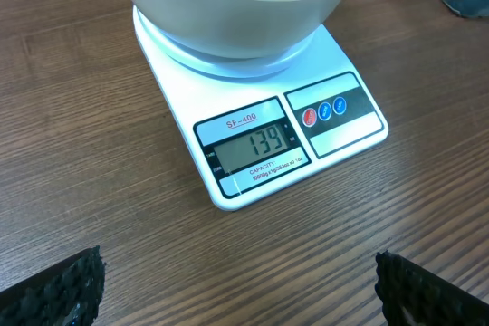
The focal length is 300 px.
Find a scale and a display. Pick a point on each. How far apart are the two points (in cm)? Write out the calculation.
Scale: pixel (277, 114), depth ≈ 21.1 cm
Display: pixel (257, 145), depth ≈ 20.1 cm
Gap across the image ≈ 2.7 cm
Depth gap = 21.1 - 20.1 = 1.0 cm
Total distance = √(gap across the image² + depth gap²) = √(2.7² + 1.0²) = 2.9 cm
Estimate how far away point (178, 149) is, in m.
0.210
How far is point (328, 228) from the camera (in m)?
0.208
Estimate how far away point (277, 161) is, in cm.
20.1
